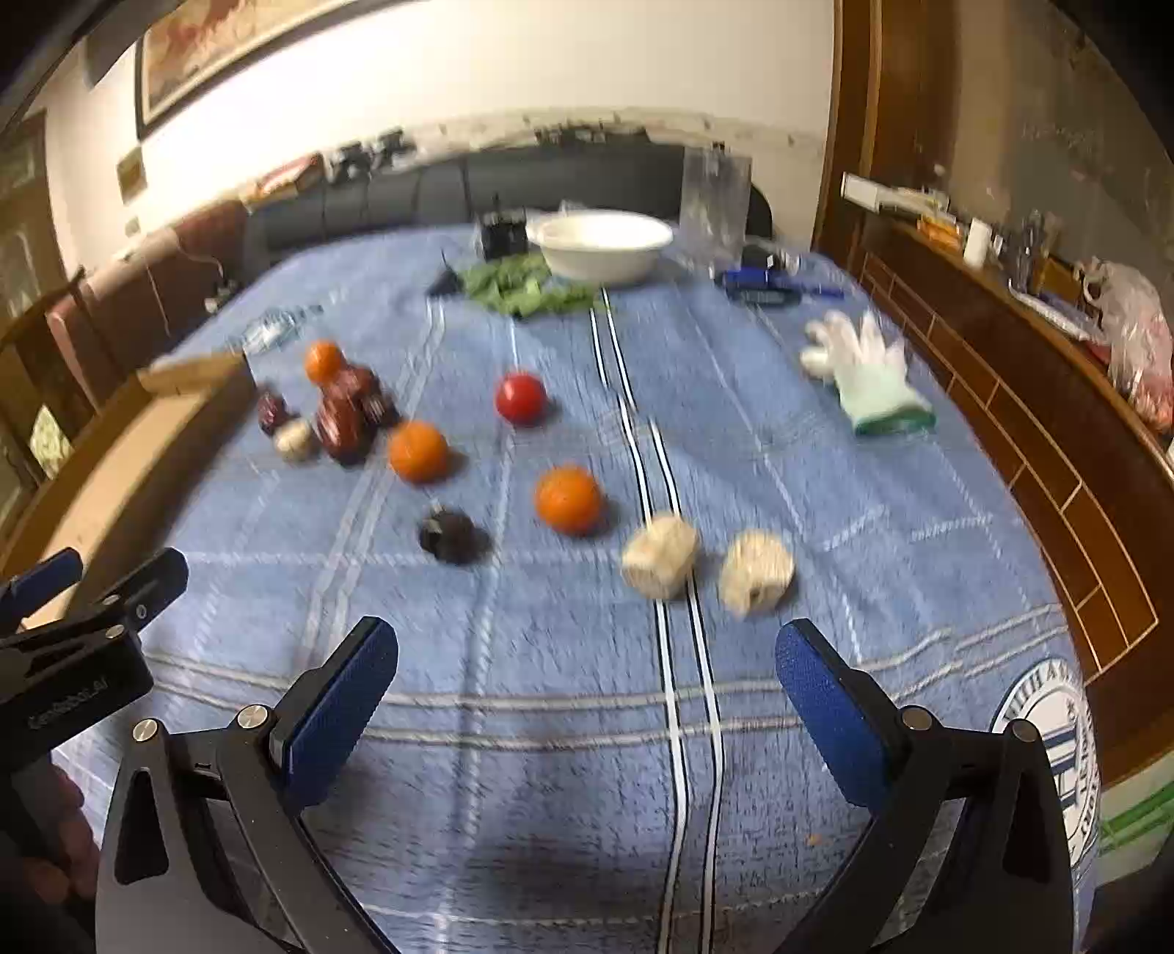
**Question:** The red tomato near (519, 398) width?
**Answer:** Looks like 1 in.

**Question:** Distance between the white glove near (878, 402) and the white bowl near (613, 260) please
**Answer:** Roughly 10 in in a straight line.

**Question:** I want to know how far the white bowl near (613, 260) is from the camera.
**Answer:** I'd estimate 15 in.

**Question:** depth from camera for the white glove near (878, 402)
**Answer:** The white glove near (878, 402) sits about 10 in away.

